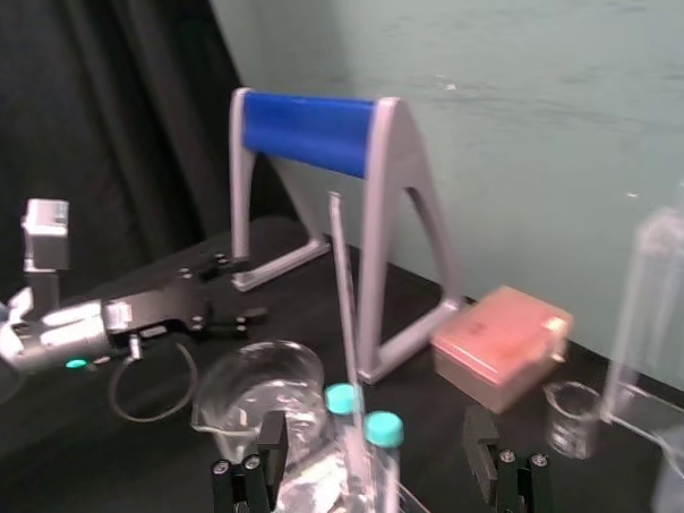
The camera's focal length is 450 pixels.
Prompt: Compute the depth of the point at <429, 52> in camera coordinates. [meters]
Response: 0.790

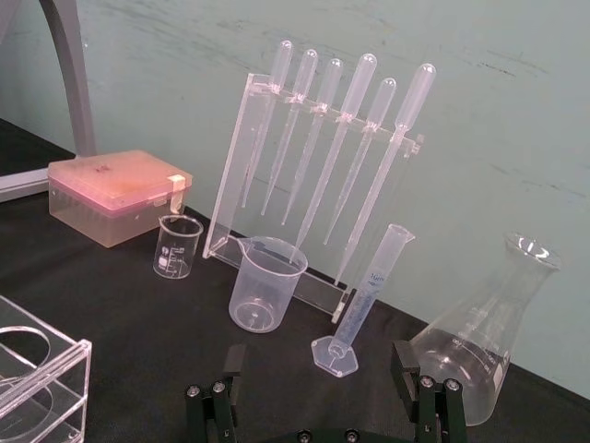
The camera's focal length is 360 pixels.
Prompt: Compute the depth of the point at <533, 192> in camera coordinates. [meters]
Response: 0.543

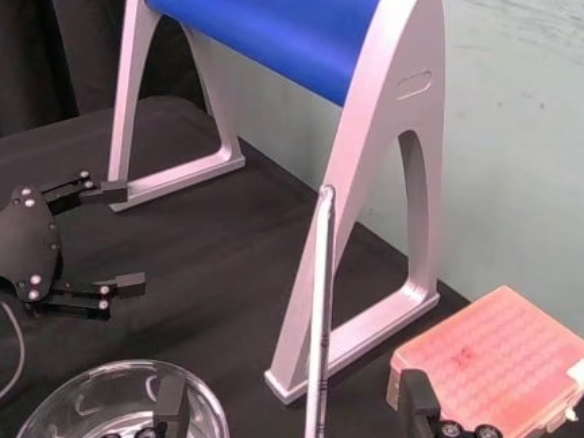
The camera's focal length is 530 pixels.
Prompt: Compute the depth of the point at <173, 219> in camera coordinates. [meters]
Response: 0.543

